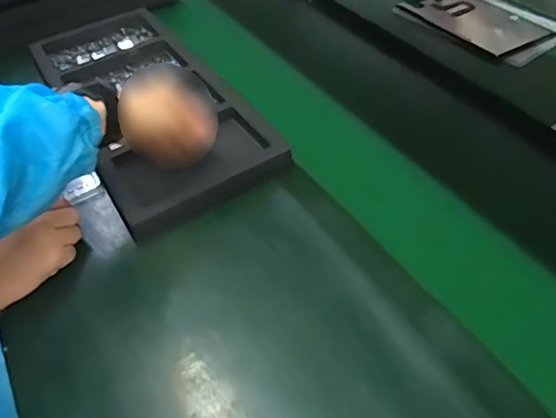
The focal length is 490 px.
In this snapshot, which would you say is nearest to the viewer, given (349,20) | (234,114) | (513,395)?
(513,395)

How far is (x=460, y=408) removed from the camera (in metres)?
0.443

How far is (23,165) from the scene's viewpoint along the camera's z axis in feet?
1.282

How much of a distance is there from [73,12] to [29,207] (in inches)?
24.82

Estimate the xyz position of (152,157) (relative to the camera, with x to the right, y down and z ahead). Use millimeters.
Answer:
(-154, -63, 586)

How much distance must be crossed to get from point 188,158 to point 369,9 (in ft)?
1.931

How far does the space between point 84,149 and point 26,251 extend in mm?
146

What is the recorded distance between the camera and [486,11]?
0.941 metres

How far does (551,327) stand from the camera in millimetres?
521

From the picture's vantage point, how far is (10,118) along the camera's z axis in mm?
383

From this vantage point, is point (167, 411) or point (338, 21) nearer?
point (167, 411)

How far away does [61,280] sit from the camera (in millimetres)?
558

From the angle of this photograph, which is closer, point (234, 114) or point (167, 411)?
point (167, 411)

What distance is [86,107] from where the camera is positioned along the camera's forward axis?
0.455 metres

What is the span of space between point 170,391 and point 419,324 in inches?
10.22

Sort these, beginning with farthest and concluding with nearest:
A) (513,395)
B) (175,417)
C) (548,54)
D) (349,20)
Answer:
(349,20) → (548,54) → (175,417) → (513,395)

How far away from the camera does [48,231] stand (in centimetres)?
52.1

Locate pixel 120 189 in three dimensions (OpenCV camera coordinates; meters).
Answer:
(-0.203, -0.025, 0.614)

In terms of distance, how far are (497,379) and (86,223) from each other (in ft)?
1.518

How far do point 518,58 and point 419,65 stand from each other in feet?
0.522

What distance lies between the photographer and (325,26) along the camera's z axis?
3.292 ft

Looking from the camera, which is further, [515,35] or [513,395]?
[515,35]

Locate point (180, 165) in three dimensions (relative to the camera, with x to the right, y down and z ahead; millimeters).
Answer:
(-123, -55, 604)
